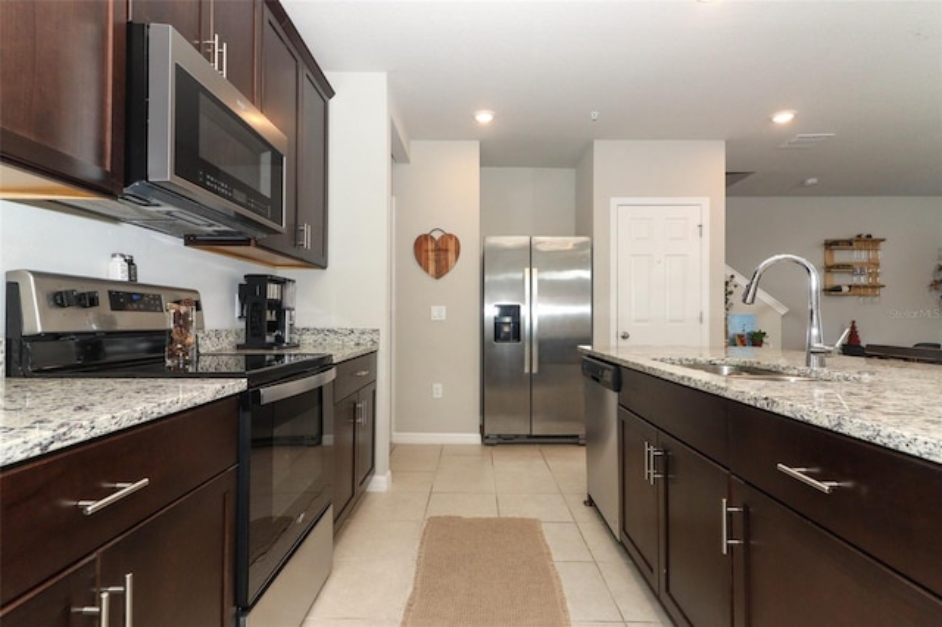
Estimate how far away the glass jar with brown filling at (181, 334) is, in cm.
150.9
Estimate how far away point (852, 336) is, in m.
2.711
